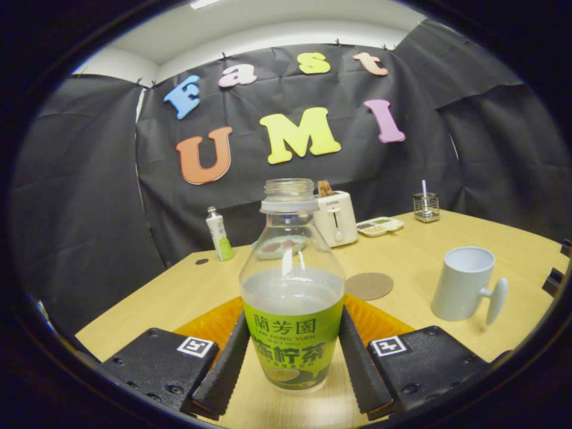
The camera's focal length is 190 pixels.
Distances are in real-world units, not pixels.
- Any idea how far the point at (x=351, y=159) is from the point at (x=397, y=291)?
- Straight line: 69.8 cm.
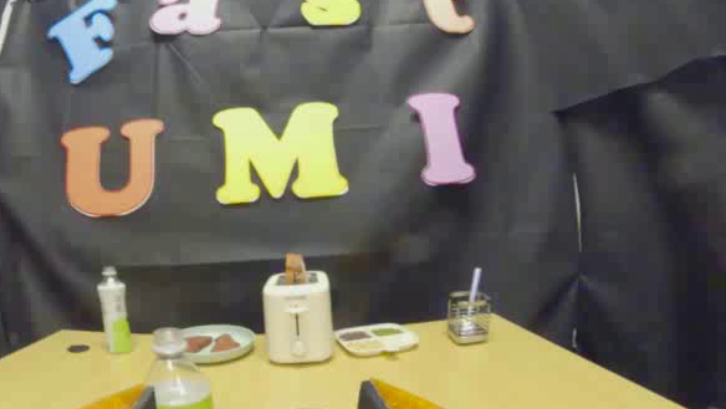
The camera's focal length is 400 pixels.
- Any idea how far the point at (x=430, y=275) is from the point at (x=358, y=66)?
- Straight line: 69.7 cm.
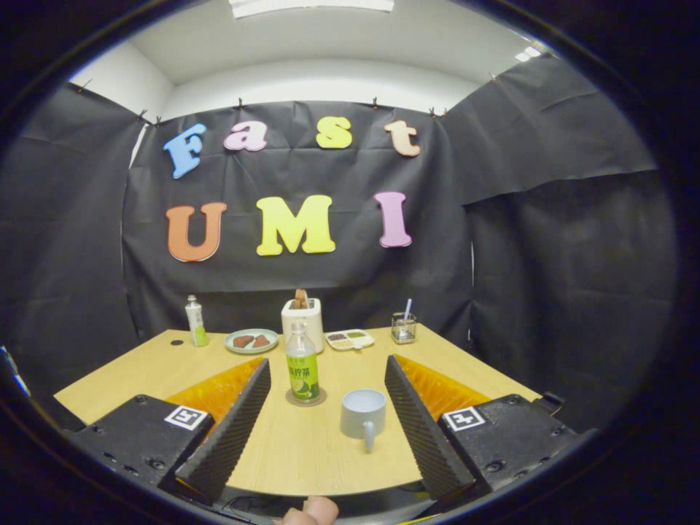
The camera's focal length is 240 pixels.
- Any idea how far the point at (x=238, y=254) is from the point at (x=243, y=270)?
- Straight line: 8.3 cm.
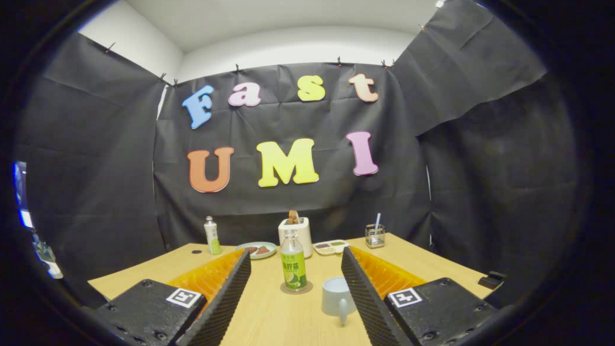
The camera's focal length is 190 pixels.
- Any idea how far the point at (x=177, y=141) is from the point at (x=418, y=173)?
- Straight line: 158.9 cm.
